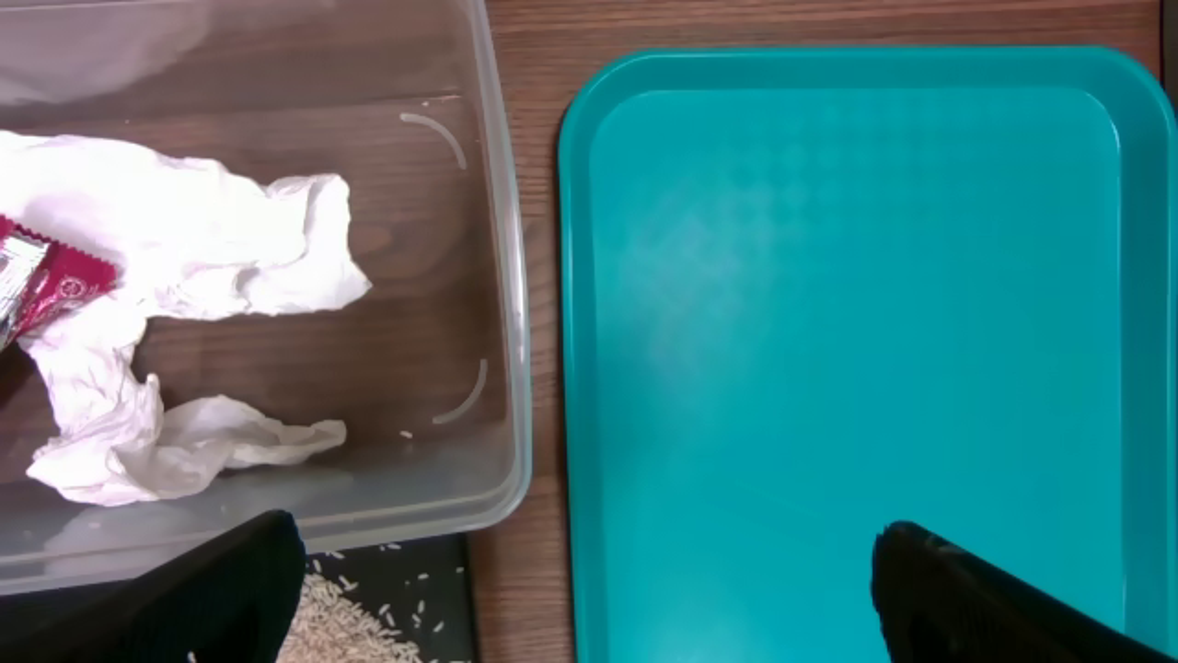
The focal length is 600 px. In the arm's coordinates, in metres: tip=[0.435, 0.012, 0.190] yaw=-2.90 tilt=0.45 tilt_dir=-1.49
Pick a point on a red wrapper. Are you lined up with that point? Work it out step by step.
Red wrapper: pixel (46, 297)
Spot straight below the gripper: (558, 398)
Gap right in the picture ≈ -0.199 m
Gap up in the picture ≈ 0.044 m
Picture right, in the arm's axes = (cos(yaw), sin(yaw)) = (cos(-2.90), sin(-2.90)) = (-0.971, -0.239)
Picture up, in the arm's axes = (-sin(yaw), cos(yaw)) = (0.239, -0.971)
Move = gap right × picture right + gap up × picture up = -0.199 × (-0.971, -0.239) + 0.044 × (0.239, -0.971) = (0.204, 0.005) m
Goal = tip + move = (0.435, 0.012) + (0.204, 0.005) = (0.639, 0.017) m
Distance to move = √(0.204² + 0.005²) = 0.204 m
Lined up (within 0.02 m)? 0.204 ≥ 0.02, so no
